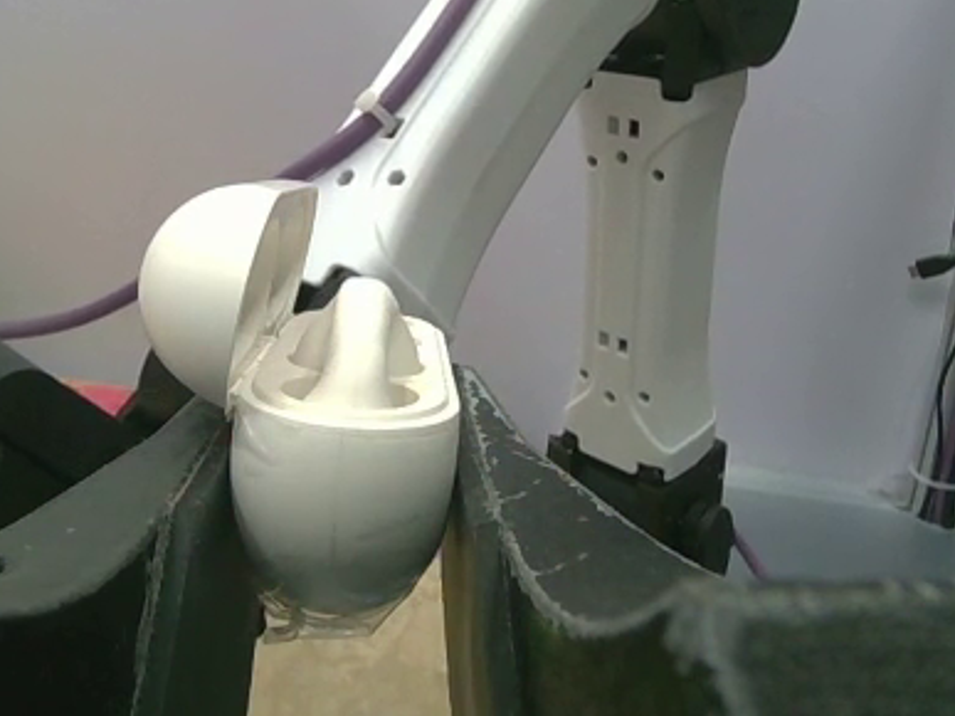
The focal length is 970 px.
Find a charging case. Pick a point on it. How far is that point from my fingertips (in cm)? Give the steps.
Where the fingertips would meet: at (354, 394), depth ≈ 14.8 cm
Charging case: at (339, 393), depth ≈ 9.9 cm
Forward = object depth − fingertip depth = 9.9 − 14.8 = -4.9 cm
Right of the fingertips ≈ 0.1 cm
Down from the fingertips ≈ -0.8 cm
Straight-line distance = √(forward² + right² + down²) = √((-4.9)² + 0.1² + (-0.8)²) = 5.0 cm
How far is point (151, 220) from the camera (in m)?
0.840
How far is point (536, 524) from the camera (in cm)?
8.6
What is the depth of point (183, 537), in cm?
8.3
